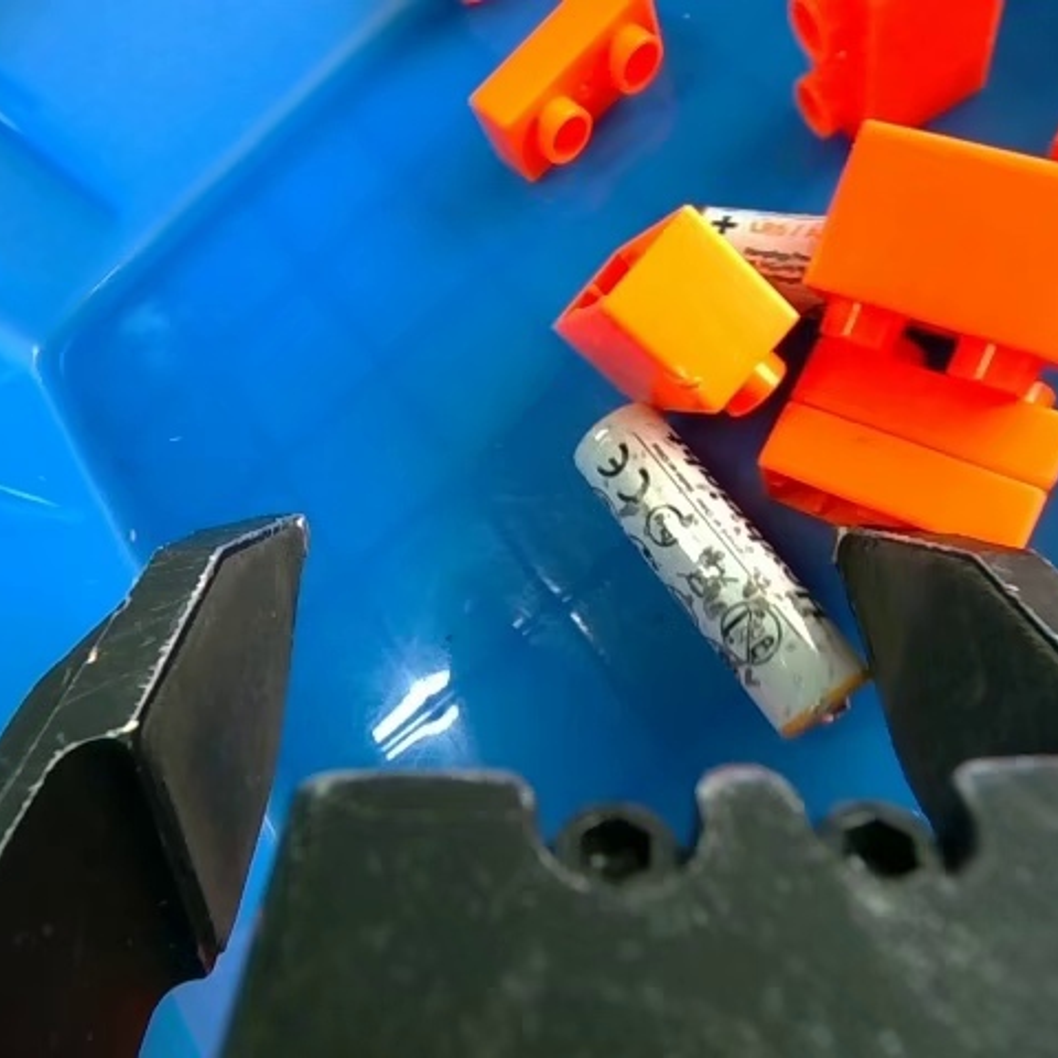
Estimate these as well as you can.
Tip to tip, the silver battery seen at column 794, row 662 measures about 2 inches.
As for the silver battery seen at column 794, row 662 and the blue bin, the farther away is the blue bin.
